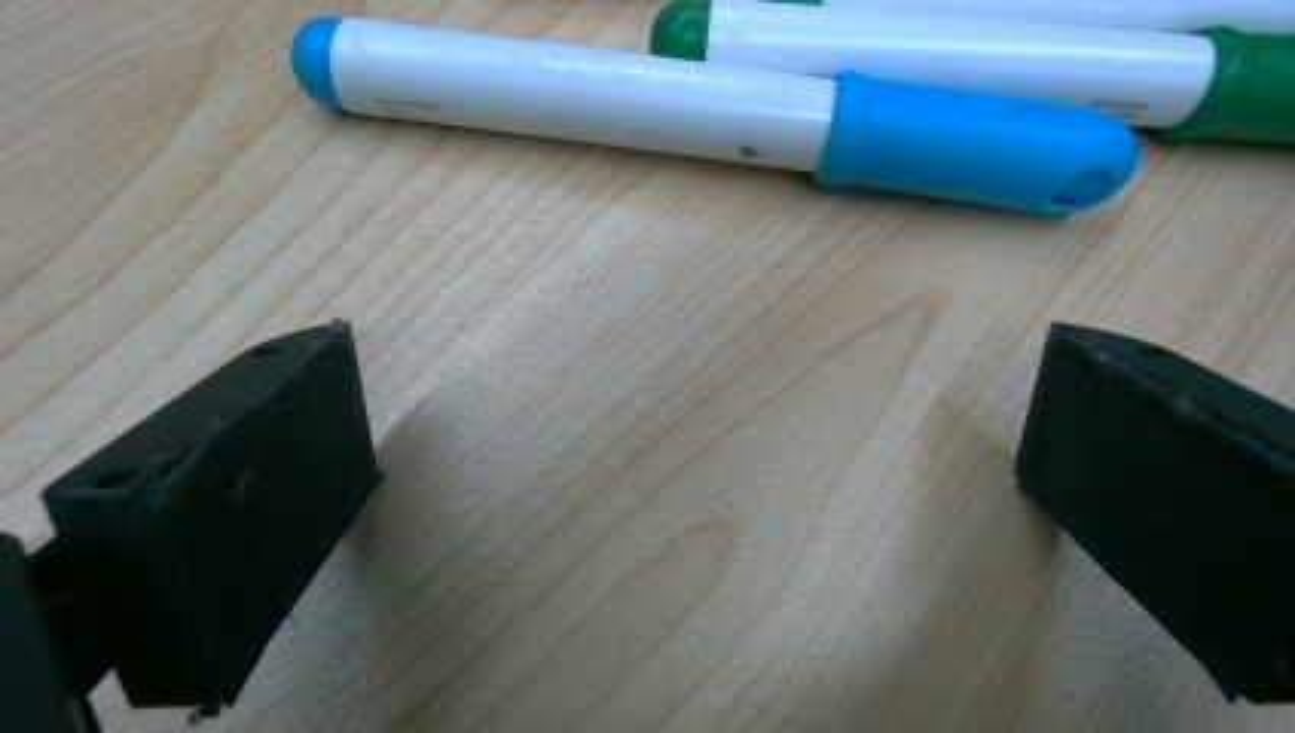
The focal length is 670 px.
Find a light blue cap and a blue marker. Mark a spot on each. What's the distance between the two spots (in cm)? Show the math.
Light blue cap: pixel (930, 142), depth ≈ 10.0 cm
Blue marker: pixel (978, 148), depth ≈ 10.0 cm
Offset across the image ≈ 0.7 cm
Depth offset = 10.0 - 10.0 = 0.0 cm
Total distance = √(offset across the image² + depth offset²) = √(0.7² + 0.0²) = 0.7 cm
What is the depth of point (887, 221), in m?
0.111
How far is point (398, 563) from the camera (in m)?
0.090
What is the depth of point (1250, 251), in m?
0.110
